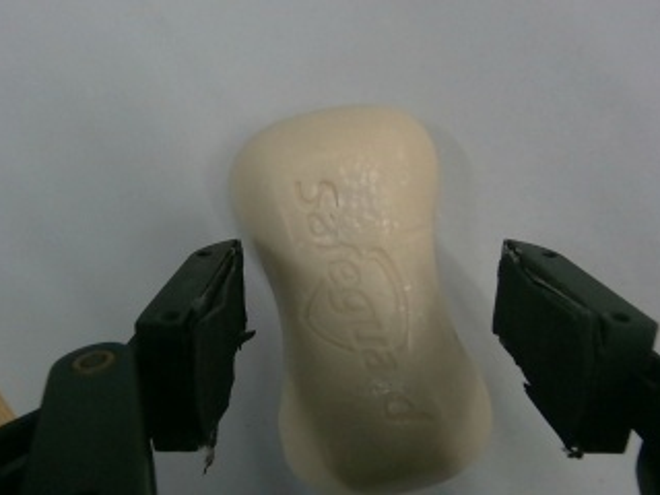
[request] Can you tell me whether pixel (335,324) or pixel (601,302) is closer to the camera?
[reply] pixel (601,302)
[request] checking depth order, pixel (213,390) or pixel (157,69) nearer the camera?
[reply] pixel (213,390)
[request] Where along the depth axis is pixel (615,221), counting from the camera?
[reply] approx. 12.9 cm
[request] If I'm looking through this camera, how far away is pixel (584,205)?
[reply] approx. 12.9 cm
